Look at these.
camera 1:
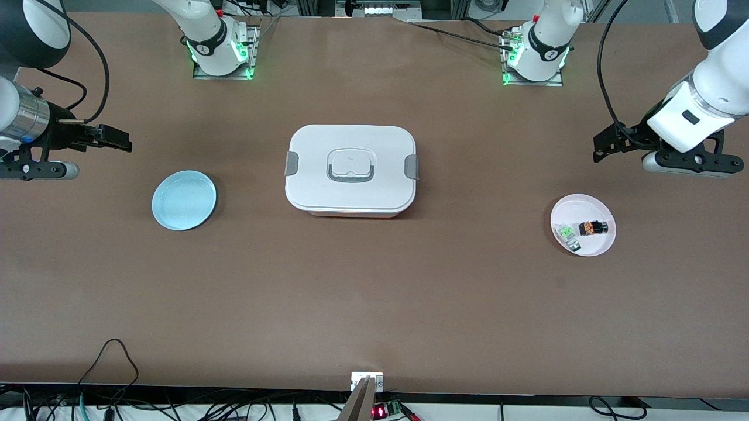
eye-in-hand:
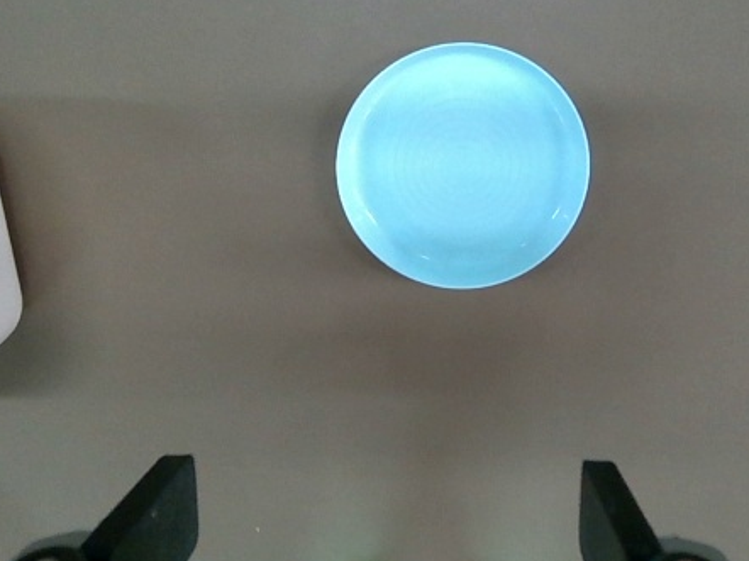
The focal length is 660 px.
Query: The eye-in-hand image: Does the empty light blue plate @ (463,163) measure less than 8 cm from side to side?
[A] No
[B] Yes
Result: [A] No
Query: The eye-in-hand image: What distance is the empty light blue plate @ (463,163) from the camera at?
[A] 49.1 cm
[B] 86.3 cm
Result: [A] 49.1 cm
